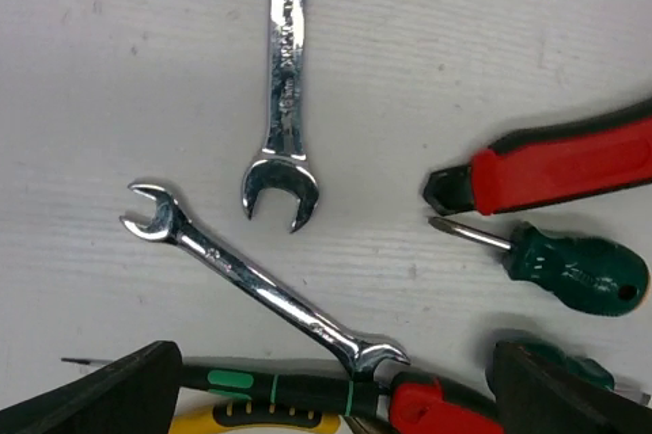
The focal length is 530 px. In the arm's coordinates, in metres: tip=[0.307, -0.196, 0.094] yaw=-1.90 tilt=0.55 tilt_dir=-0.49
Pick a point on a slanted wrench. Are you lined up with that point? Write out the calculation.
Slanted wrench: pixel (256, 278)
Spot straight below the gripper: (322, 263)
Offset right in the image ≈ -0.029 m
Offset up in the image ≈ -0.006 m
Image right, in the arm's axes = (cos(yaw), sin(yaw)) = (cos(-1.90), sin(-1.90)) = (-0.323, -0.946)
Image up, in the arm's axes = (-sin(yaw), cos(yaw)) = (0.946, -0.323)
Move = offset right * image right + offset up * image up = -0.029 * (-0.323, -0.946) + (-0.006) * (0.946, -0.323) = (0.004, 0.029) m
New position = tip + move = (0.307, -0.196) + (0.004, 0.029) = (0.311, -0.167) m
Length of the move = sqrt(0.004^2 + 0.029^2) = 0.029 m
Lined up (within 0.02 m)? 0.029 >= 0.02, so no
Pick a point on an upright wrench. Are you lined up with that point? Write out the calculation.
Upright wrench: pixel (281, 95)
Spot straight below the gripper: (322, 263)
Offset right in the image ≈ -0.013 m
Offset up in the image ≈ 0.070 m
Image right, in the arm's axes = (cos(yaw), sin(yaw)) = (cos(-1.90), sin(-1.90)) = (-0.323, -0.946)
Image up, in the arm's axes = (-sin(yaw), cos(yaw)) = (0.946, -0.323)
Move = offset right * image right + offset up * image up = -0.013 * (-0.323, -0.946) + 0.070 * (0.946, -0.323) = (0.070, -0.010) m
New position = tip + move = (0.307, -0.196) + (0.070, -0.010) = (0.377, -0.206) m
Length of the move = sqrt(0.070^2 + (-0.010)^2) = 0.071 m
Lined up (within 0.02 m)? 0.071 >= 0.02, so no
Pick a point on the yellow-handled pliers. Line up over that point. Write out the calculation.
Yellow-handled pliers: pixel (256, 425)
Spot straight below the gripper: (322, 263)
Offset right in the image ≈ -0.033 m
Offset up in the image ≈ -0.074 m
Image right, in the arm's axes = (cos(yaw), sin(yaw)) = (cos(-1.90), sin(-1.90)) = (-0.323, -0.946)
Image up, in the arm's axes = (-sin(yaw), cos(yaw)) = (0.946, -0.323)
Move = offset right * image right + offset up * image up = -0.033 * (-0.323, -0.946) + (-0.074) * (0.946, -0.323) = (-0.059, 0.055) m
New position = tip + move = (0.307, -0.196) + (-0.059, 0.055) = (0.248, -0.141) m
Length of the move = sqrt((-0.059)^2 + 0.055^2) = 0.081 m
Lined up before the move (within 0.02 m)? 0.081 >= 0.02, so no
